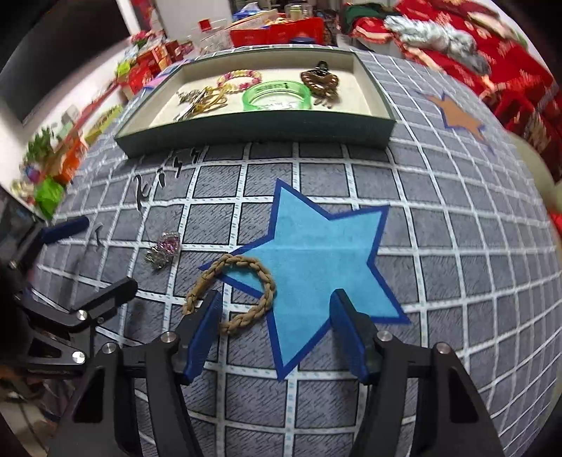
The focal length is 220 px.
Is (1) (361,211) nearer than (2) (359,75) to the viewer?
Yes

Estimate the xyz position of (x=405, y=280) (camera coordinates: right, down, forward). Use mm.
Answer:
(88, 27, 125)

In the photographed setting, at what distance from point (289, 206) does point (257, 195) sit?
2.7 cm

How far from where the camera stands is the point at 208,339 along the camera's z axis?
0.305ft

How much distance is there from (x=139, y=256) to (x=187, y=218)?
5.2 centimetres

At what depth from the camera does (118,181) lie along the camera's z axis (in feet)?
0.631

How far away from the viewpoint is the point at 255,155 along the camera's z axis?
0.590 ft

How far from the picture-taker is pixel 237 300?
0.132m

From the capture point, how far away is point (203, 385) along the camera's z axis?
0.359ft

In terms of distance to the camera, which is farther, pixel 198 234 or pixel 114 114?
pixel 114 114

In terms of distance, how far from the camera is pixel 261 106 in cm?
20.8

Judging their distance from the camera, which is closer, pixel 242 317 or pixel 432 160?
pixel 242 317

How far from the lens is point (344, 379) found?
0.105 m

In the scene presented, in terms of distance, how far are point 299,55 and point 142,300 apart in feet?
1.230

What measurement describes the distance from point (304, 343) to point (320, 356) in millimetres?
13

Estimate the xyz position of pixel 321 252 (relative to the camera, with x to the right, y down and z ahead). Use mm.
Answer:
(30, 8, 139)

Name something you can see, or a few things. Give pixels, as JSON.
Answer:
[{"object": "braided bracelet", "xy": [232, 294]}]

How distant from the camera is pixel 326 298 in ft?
0.415
